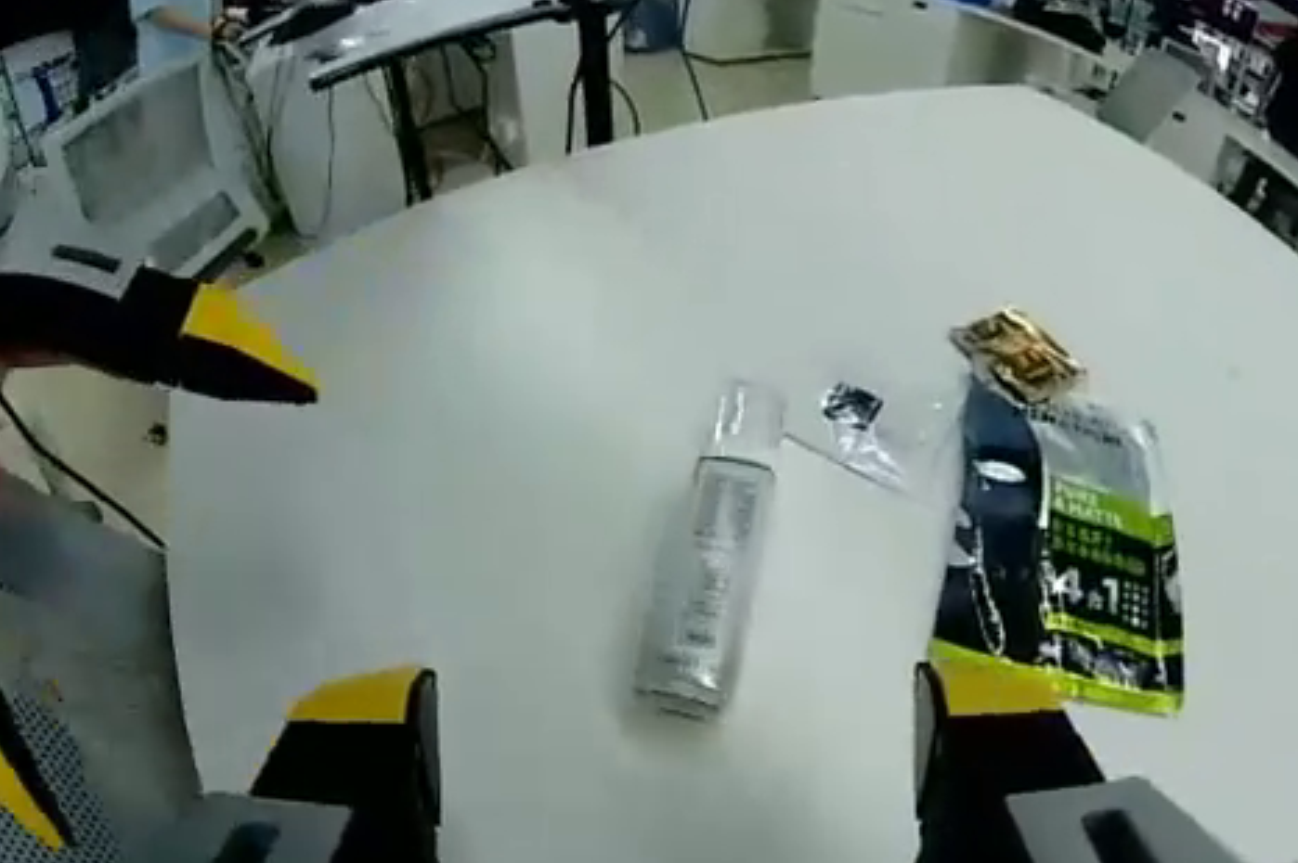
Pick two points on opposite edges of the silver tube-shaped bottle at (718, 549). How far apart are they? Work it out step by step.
Real size: about 2.5 cm
Edge pixels: (680, 542), (759, 558)
Size in pixels = sqrt((759 - 680)^2 + (558 - 542)^2) = 81 px
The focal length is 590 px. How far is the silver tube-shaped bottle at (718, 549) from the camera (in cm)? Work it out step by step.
Depth = focal length * real size / size in pixels = 590 * 2.5 / 81 = 18.2 cm
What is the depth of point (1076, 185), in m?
0.465
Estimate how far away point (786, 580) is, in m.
0.201
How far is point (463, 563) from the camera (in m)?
0.205
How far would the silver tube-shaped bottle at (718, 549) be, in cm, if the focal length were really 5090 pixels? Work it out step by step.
Depth = focal length * real size / size in pixels = 5090 * 2.5 / 81 = 157.1 cm
